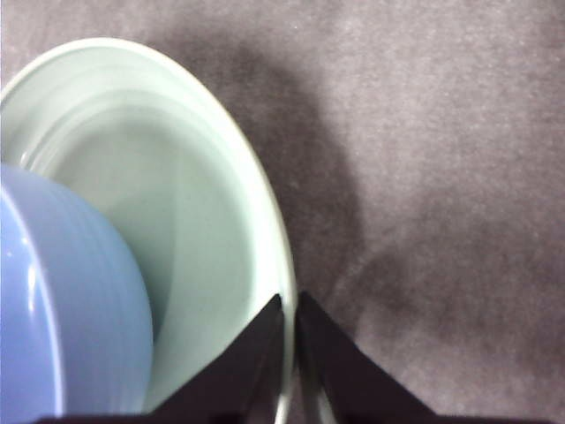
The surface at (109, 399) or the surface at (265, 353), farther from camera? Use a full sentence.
Comparing the surface at (265, 353) and the surface at (109, 399), the more distant object is the surface at (109, 399).
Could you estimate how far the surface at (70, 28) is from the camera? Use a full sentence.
Looking through the camera, the surface at (70, 28) is about 8.7 in away.
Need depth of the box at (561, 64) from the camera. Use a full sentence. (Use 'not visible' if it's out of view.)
not visible
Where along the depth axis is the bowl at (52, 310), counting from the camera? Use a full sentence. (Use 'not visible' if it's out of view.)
The distance from the camera to the bowl at (52, 310) is 3.9 in.
